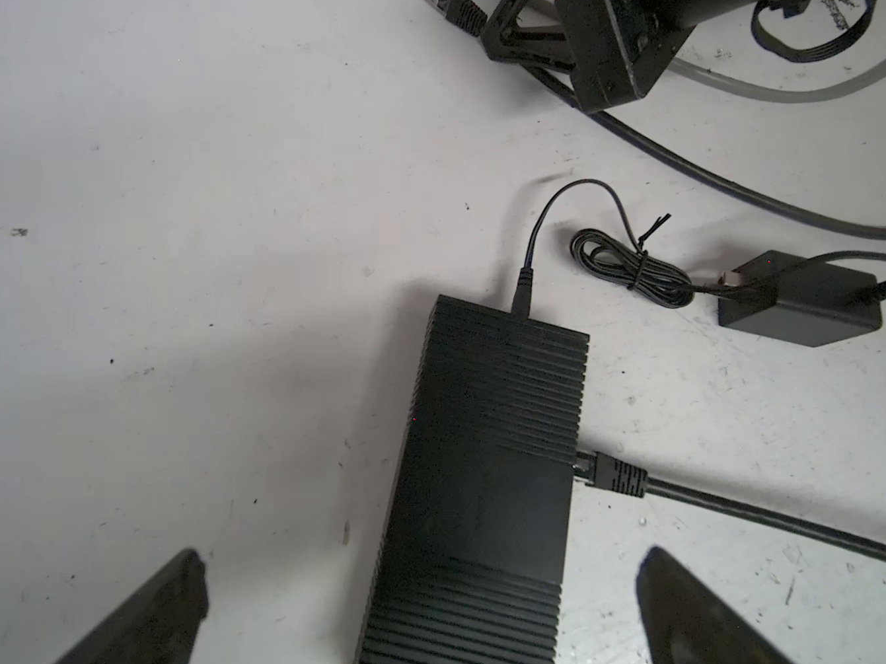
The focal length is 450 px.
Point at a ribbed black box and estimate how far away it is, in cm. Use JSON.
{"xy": [458, 635], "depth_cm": 15.0}
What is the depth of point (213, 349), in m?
0.196
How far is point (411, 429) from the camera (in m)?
0.167
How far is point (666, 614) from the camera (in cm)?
8.4
